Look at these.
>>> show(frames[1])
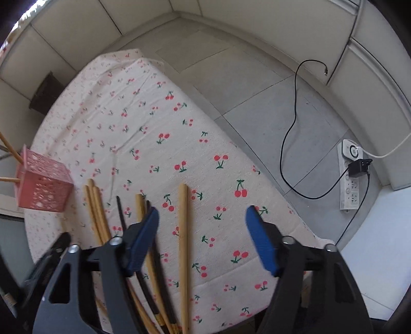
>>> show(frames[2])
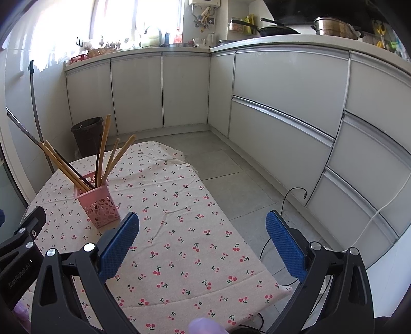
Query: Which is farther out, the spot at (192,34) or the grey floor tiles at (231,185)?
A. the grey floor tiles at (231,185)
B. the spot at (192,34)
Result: B
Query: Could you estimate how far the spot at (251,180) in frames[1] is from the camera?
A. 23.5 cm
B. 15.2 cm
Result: B
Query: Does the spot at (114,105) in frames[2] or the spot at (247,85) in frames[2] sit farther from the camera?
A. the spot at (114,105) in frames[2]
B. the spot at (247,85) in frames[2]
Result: A
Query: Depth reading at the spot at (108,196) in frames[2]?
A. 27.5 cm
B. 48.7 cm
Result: A
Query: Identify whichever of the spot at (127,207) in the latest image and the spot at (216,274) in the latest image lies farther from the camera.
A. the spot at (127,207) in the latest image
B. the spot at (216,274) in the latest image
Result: A
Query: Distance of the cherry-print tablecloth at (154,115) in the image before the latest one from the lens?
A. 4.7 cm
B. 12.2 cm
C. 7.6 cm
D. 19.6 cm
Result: D
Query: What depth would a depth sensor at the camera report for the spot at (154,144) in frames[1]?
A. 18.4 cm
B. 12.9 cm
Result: A
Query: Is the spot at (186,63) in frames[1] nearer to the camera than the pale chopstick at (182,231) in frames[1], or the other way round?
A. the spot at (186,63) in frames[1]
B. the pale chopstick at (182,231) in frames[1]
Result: B
